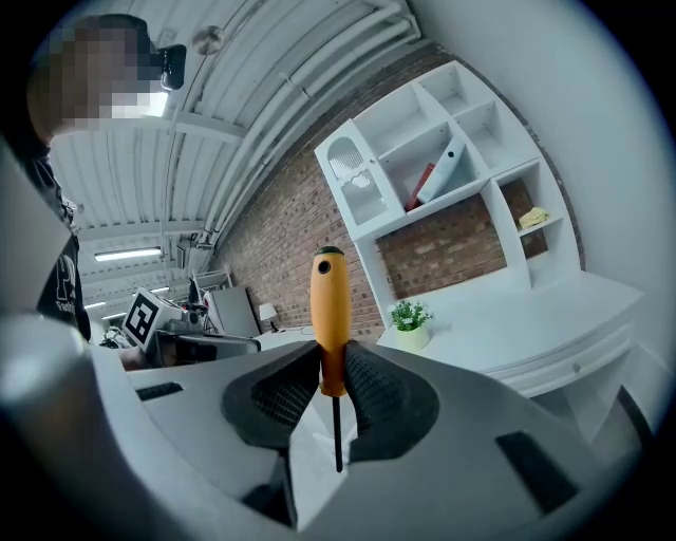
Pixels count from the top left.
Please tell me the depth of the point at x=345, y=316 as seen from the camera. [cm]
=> 10.2 cm
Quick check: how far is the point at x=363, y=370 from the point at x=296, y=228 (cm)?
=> 156.0 cm
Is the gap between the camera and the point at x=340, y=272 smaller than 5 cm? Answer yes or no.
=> no
